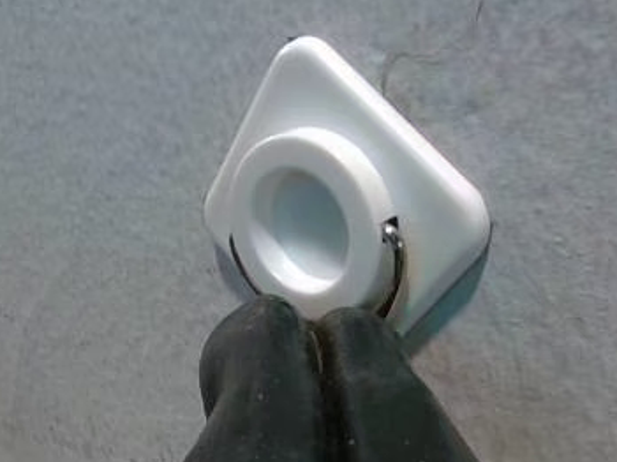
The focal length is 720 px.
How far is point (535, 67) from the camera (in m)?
0.100
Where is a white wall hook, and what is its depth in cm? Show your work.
Location: (334, 207)
Edges: (244, 120), (433, 303)
Apparent size = √((433 - 244)² + (303 - 120)²) = 263 px
Physical size ≈ 4.9 cm
Distance = focal length × physical size / apparent size = 720 × 4.9 / 263 = 13.4 cm
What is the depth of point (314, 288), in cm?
13.0
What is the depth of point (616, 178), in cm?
9.8
